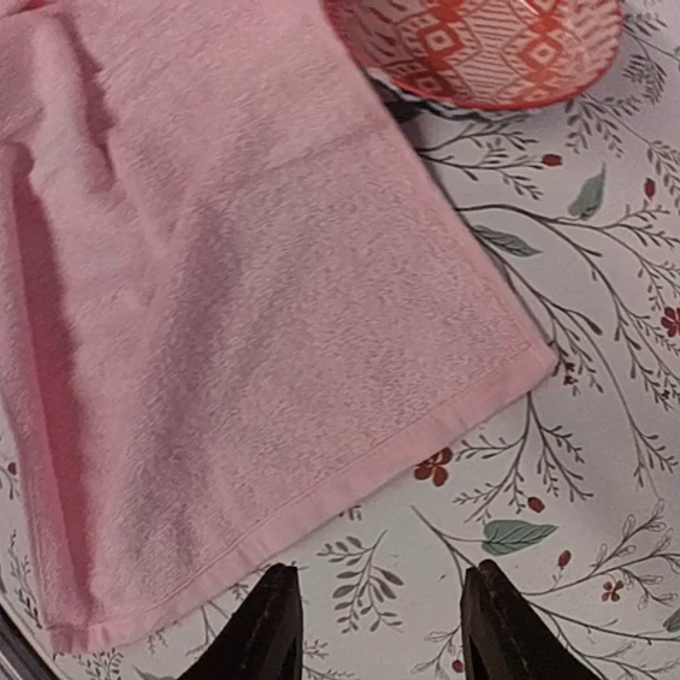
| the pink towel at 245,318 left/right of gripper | left |
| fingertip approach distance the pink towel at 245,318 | 12.6 centimeters |
